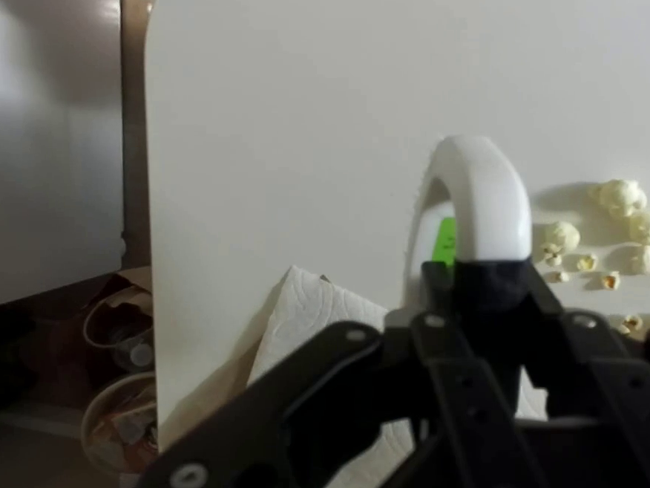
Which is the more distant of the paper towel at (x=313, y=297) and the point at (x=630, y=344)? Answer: The paper towel at (x=313, y=297).
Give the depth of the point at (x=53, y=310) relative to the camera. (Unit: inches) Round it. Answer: 54 inches.
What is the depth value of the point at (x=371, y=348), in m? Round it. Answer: 0.12 metres.
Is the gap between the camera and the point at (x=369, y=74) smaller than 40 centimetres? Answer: Yes.
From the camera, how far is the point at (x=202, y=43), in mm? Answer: 309 millimetres.
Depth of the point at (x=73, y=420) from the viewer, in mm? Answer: 1351 millimetres.
